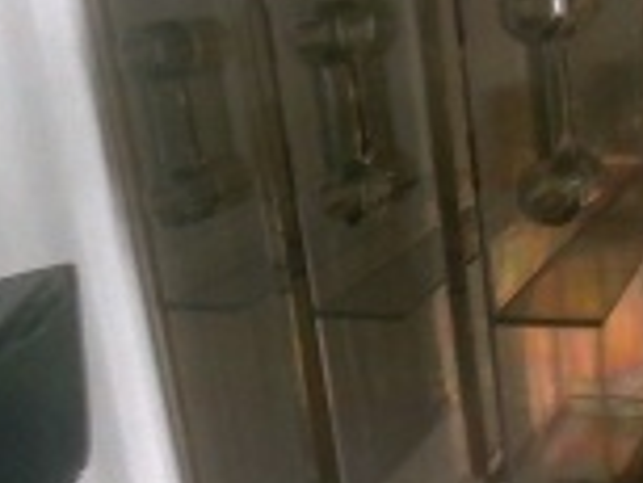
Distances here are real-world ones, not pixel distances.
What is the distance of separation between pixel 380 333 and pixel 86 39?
7.5cm

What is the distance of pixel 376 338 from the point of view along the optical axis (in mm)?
157

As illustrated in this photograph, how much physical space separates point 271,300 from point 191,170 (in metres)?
0.027

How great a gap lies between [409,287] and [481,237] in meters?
0.016

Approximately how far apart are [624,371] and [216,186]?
0.076 m

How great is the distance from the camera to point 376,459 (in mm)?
164

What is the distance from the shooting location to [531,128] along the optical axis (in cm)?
13.4

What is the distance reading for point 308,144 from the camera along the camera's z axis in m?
0.152

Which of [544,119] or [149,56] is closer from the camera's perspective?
[544,119]

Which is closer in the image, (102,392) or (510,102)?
(510,102)

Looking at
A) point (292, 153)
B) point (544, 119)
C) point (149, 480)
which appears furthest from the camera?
point (149, 480)

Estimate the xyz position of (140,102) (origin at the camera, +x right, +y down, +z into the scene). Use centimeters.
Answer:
(-3.2, -2.5, 16.7)

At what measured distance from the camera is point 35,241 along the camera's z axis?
158mm

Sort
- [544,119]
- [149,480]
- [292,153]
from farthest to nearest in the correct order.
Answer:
[149,480]
[292,153]
[544,119]

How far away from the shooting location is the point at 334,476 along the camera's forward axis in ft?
0.554

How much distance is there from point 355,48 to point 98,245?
62 millimetres

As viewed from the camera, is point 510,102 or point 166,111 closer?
point 510,102

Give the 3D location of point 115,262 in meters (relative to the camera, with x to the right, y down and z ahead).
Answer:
(-0.038, 0.004, 0.174)

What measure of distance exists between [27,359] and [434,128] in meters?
0.079

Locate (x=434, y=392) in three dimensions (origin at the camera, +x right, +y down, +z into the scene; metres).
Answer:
(0.019, 0.026, 0.154)

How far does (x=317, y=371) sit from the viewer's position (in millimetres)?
164

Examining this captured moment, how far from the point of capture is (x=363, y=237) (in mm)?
152

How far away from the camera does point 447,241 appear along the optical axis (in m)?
0.146
